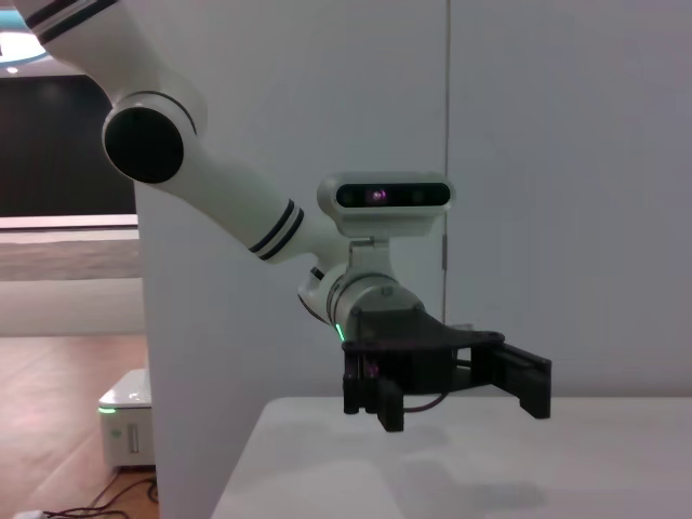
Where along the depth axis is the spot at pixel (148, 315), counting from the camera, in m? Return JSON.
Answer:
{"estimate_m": 0.850}
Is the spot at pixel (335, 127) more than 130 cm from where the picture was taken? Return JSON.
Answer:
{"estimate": false}
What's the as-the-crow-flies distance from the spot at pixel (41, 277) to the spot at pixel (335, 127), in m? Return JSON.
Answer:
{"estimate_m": 4.411}
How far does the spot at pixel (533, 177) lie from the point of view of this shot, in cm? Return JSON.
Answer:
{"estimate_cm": 78.3}
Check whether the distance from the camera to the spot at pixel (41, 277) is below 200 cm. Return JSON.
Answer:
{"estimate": false}
